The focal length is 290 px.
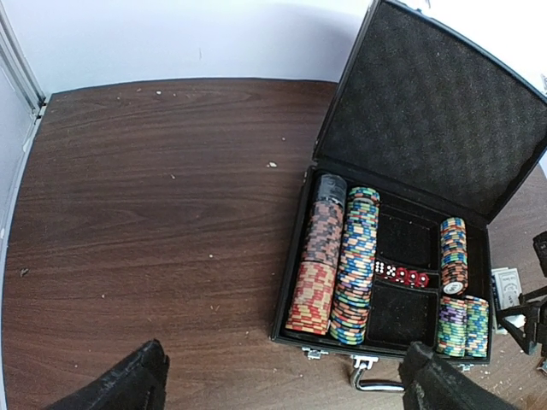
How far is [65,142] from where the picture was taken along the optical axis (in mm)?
324

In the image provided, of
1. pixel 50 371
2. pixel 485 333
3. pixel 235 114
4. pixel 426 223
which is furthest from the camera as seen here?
pixel 235 114

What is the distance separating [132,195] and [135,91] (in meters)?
0.19

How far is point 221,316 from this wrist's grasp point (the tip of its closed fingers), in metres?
0.21

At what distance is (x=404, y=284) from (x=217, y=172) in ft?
0.88

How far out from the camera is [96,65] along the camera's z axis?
35.0cm

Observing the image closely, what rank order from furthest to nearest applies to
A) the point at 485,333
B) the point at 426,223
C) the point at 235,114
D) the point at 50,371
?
the point at 235,114 → the point at 426,223 → the point at 485,333 → the point at 50,371

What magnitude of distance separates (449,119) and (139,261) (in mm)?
388

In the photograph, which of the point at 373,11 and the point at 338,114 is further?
the point at 338,114

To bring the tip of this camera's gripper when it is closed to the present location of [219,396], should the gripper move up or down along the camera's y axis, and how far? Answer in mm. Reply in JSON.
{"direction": "down", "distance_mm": 131}

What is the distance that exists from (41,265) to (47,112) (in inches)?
10.05

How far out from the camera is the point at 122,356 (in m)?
0.24

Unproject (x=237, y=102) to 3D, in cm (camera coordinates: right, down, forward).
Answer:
(-6.5, -16.5, 40.4)

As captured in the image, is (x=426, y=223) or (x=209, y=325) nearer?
(x=209, y=325)

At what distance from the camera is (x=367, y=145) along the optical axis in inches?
12.84

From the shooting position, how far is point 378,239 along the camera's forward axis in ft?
1.14

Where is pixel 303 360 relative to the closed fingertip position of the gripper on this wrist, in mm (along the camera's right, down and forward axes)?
(23, 103, 184)

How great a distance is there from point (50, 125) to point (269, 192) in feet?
1.17

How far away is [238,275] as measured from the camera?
0.994 feet

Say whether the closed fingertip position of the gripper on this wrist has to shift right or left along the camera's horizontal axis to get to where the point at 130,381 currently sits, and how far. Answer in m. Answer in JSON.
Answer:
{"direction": "left", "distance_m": 0.046}

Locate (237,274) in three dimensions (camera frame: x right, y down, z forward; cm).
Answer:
(-4.7, 6.6, 30.3)

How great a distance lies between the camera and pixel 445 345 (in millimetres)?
274

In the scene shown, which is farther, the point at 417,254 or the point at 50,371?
the point at 417,254

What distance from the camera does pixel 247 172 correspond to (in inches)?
14.06

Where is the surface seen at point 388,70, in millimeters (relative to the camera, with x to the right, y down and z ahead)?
(113, -150, 263)

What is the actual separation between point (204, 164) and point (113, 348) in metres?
0.24

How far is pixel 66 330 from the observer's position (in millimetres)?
235
